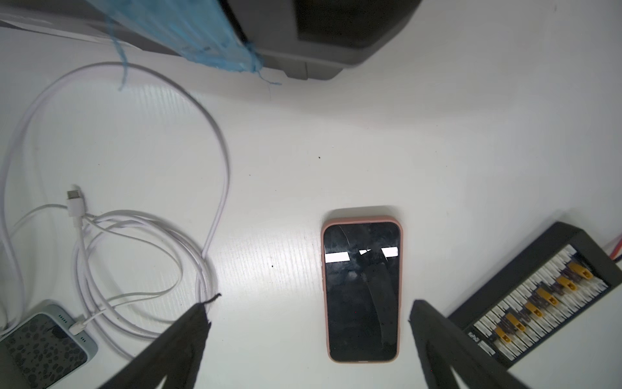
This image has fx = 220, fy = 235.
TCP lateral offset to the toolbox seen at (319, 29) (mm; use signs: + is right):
+3
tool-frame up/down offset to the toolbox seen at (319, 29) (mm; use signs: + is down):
-101
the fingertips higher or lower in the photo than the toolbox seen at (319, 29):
lower
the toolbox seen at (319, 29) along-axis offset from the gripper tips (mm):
26
